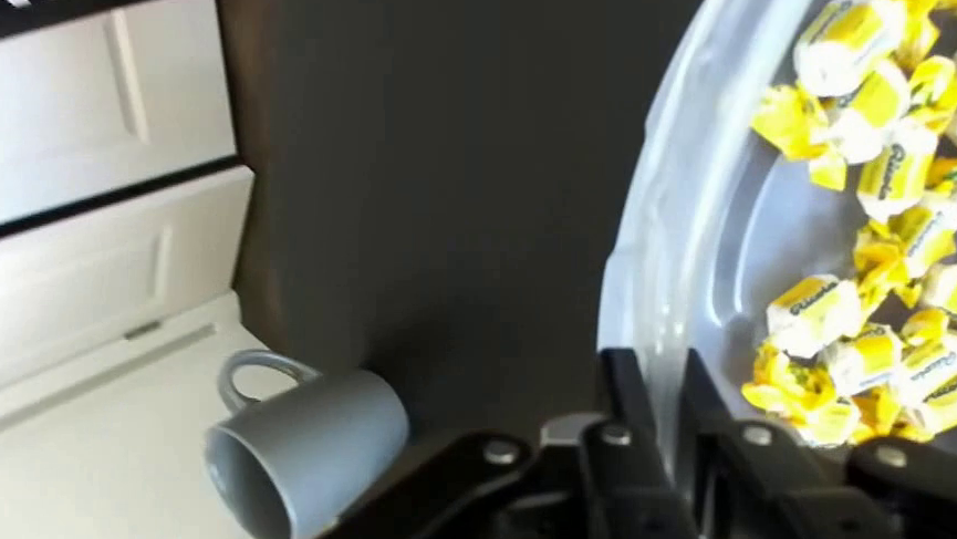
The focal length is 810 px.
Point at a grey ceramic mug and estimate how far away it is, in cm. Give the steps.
Location: (323, 447)
Edge pixels: (206, 437), (385, 473)
Span in pixels = √((385 - 206)² + (473 - 437)²) = 183 px
Actual span ≈ 11.6 cm
Depth = focal length · actual span / span in pixels = 810 · 11.6 / 183 = 51.3 cm
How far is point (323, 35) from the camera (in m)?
0.44
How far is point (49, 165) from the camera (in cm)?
146.0
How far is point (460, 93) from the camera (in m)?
0.40
